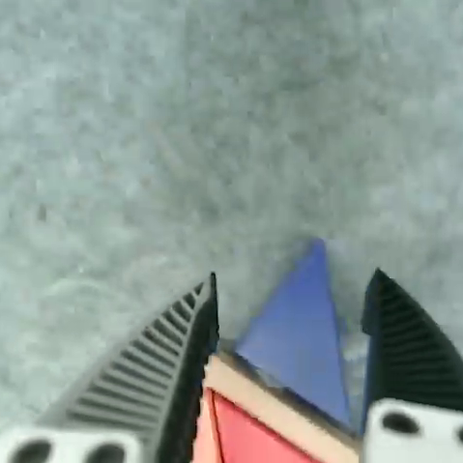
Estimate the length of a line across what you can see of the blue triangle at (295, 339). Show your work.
Actual size ≈ 3.5 cm
Edges: (235, 348), (338, 333)
Apparent size = √((338 − 235)² + (348 − 333)²) = 104 px
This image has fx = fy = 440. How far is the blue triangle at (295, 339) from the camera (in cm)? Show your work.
Distance = focal length × actual size / apparent size = 440 × 3.5 / 104 = 14.8 cm
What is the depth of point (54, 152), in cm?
14.2
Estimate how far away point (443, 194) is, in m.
0.14
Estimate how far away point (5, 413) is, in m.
0.16
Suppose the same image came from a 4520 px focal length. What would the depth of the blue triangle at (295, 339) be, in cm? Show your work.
Distance = focal length × actual size / apparent size = 4520 × 3.5 / 104 = 152.1 cm
